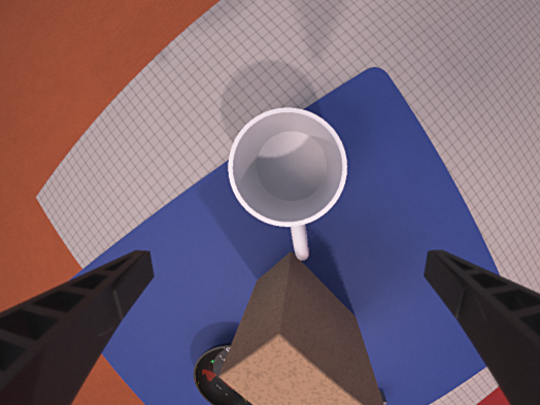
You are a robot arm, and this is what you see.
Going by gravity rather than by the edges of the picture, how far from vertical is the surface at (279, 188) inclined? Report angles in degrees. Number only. 90
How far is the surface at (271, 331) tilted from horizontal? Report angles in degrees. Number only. 90
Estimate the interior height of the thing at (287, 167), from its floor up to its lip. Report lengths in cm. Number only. 7.5
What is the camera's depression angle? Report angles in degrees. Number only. 81
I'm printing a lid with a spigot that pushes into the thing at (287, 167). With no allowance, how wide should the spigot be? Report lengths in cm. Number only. 7.5
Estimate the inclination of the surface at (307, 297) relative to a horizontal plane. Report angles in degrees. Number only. 90
